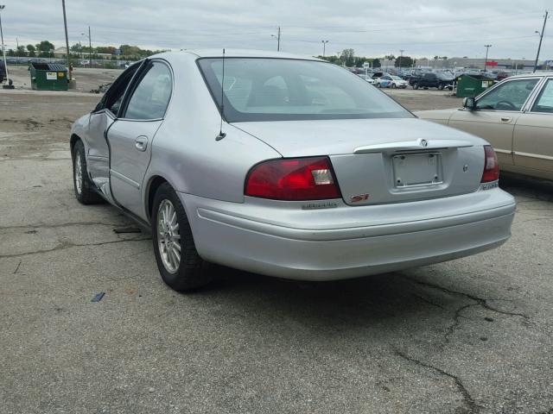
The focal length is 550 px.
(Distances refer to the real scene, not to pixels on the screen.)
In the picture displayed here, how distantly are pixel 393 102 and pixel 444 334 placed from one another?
71.7 inches

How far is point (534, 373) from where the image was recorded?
2740 millimetres

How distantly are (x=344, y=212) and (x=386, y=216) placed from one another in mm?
251

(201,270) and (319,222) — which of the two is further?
(201,270)

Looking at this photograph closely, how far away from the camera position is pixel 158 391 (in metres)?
2.55

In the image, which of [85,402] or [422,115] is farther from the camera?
[422,115]

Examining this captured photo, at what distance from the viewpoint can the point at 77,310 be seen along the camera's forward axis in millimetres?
3367

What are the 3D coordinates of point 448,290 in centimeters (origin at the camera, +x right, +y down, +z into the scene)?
(120, 58, 384)

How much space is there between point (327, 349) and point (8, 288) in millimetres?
2215

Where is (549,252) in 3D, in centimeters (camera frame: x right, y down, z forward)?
(237, 39, 479)

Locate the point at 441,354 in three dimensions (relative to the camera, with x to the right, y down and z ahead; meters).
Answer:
(0.88, 0.78, 2.93)

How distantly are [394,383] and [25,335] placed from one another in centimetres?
200

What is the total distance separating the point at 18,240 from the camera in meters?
4.74

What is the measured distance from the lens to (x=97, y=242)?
15.5ft

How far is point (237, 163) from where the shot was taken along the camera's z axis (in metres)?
2.95

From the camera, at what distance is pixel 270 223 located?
2.81m

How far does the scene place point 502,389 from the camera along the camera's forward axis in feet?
8.53

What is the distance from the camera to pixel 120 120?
448cm

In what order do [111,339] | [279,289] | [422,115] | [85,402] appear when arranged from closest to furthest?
[85,402] → [111,339] → [279,289] → [422,115]

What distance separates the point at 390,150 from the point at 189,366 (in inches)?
60.4

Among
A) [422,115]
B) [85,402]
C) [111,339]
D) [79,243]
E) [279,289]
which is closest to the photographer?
[85,402]

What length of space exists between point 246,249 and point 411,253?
0.89m

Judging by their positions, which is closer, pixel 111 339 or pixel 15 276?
pixel 111 339
